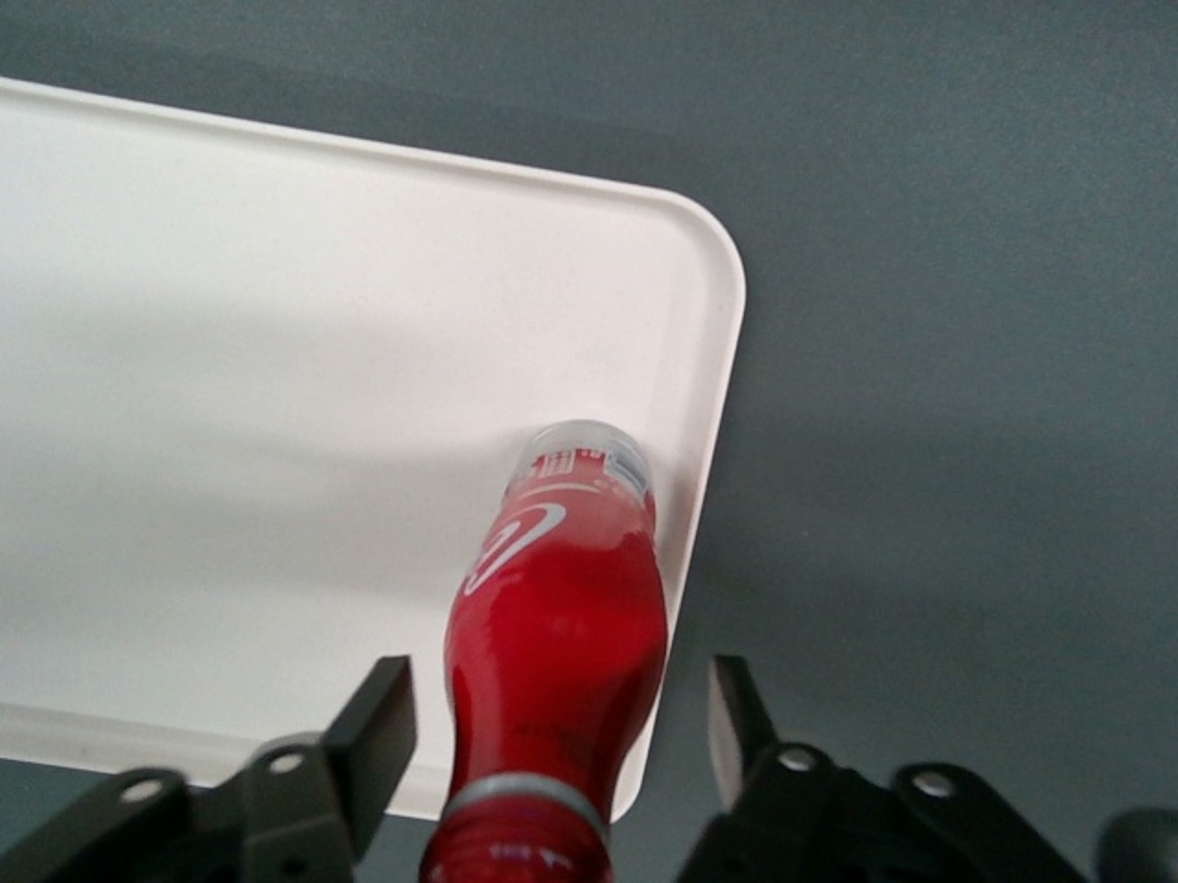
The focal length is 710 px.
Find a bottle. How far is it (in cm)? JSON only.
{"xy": [558, 617], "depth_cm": 13.4}
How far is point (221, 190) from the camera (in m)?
0.241
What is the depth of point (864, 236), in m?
0.246
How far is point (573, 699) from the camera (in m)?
0.122
